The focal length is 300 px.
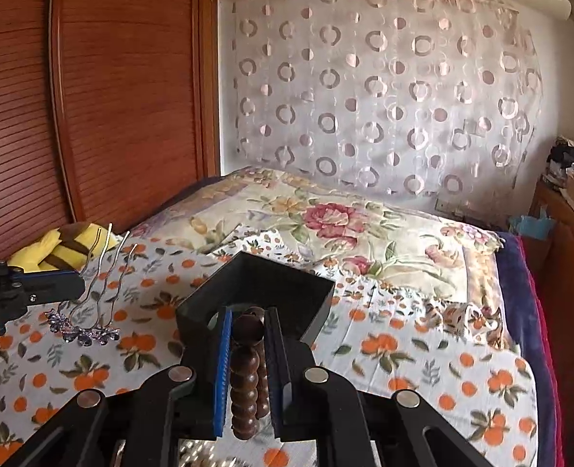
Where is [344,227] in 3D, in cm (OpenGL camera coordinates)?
(22.5, 2.4, -115.1)

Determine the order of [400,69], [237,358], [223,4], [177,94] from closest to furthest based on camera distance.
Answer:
[237,358], [177,94], [400,69], [223,4]

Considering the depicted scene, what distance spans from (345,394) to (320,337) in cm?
26.8

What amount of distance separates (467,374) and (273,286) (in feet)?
0.876

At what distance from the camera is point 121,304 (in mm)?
346

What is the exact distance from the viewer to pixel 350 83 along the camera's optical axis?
1828 millimetres

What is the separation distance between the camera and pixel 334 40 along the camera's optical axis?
5.636 ft

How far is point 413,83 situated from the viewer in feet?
5.448

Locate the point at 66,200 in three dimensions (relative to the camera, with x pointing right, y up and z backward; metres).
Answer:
(-0.727, 0.117, -0.791)

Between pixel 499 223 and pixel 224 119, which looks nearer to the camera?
pixel 499 223

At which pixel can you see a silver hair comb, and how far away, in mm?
(95, 299), 345 mm

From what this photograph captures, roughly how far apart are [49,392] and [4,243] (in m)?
0.715

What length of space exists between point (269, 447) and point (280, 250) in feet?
2.557

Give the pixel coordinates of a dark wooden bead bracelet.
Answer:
(246, 382)

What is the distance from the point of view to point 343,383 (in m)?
0.075

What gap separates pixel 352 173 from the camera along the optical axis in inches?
83.28

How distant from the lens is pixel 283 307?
0.359 metres

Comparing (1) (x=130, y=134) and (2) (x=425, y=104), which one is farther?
(2) (x=425, y=104)

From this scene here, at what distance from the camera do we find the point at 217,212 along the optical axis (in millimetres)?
1103
